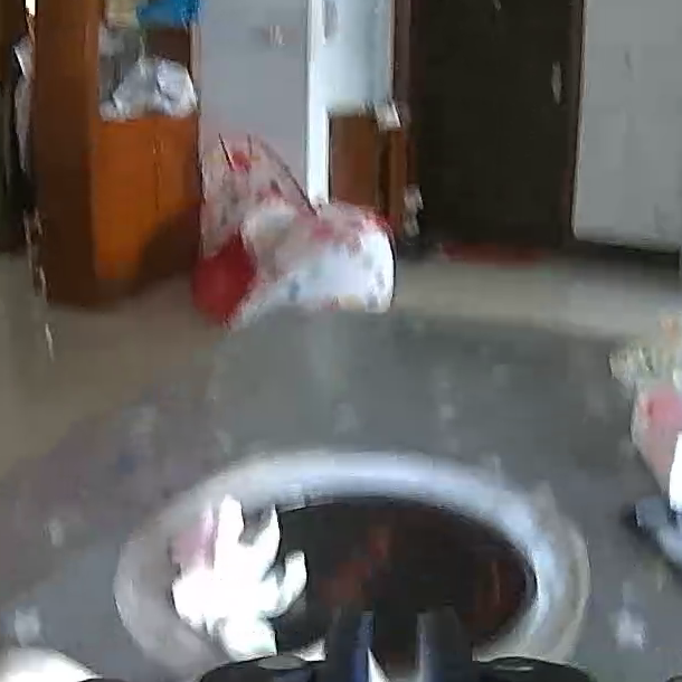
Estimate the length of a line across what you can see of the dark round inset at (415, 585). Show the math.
Actual size ≈ 15.1 cm
Edges: (308, 582), (535, 589)
Apparent size = sqrt((535 - 308)^2 + (589 - 582)^2) = 227 px
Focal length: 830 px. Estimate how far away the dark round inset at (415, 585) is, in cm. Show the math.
Depth = focal length * actual size / apparent size = 830 * 15.1 / 227 = 55.2 cm
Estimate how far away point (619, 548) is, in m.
0.58
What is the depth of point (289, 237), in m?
3.26
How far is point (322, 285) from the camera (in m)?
3.03
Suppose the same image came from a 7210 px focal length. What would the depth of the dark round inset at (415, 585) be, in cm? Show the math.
Depth = focal length * actual size / apparent size = 7210 * 15.1 / 227 = 479.6 cm
